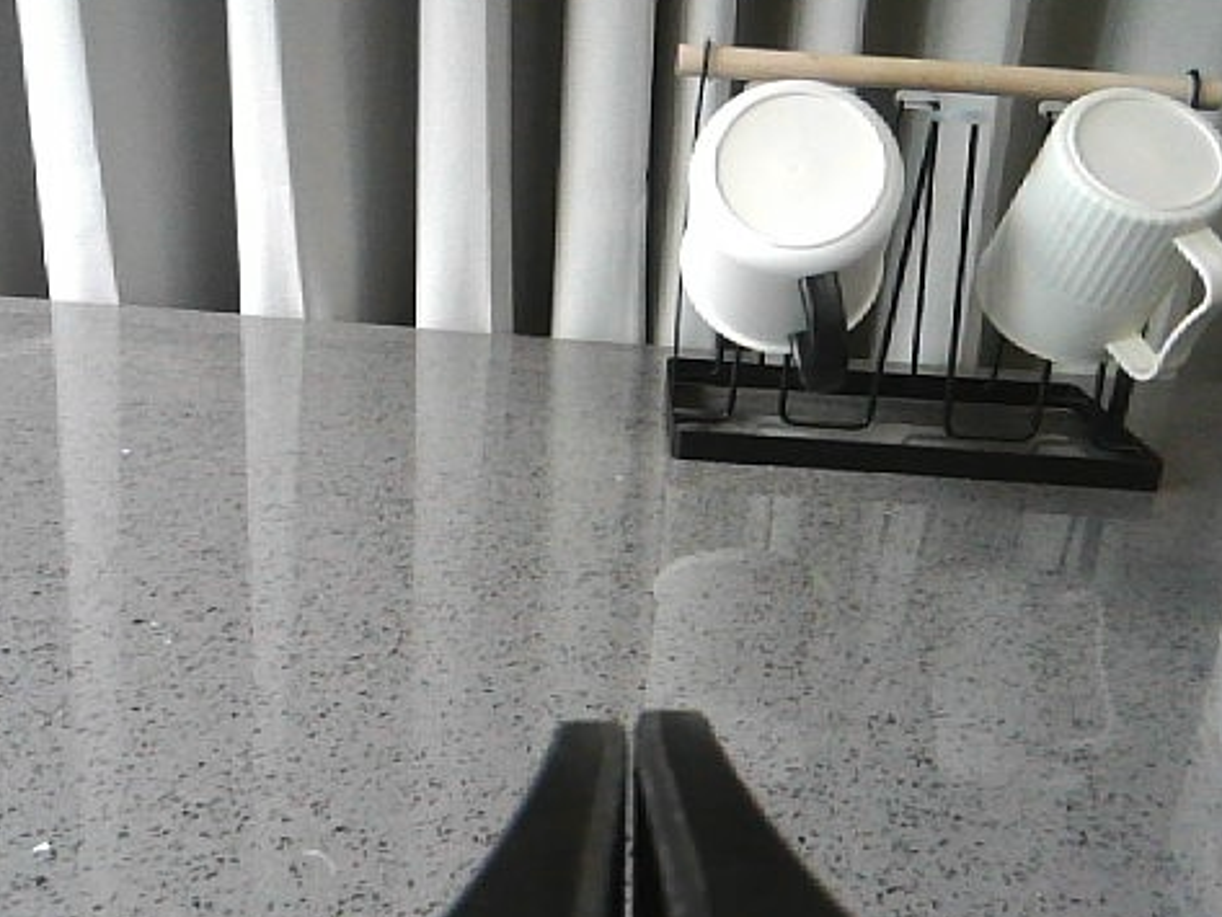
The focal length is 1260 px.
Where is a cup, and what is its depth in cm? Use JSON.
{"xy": [1127, 184], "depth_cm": 51.1}
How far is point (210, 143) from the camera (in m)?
0.764
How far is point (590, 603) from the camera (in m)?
0.427
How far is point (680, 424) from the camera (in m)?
0.613
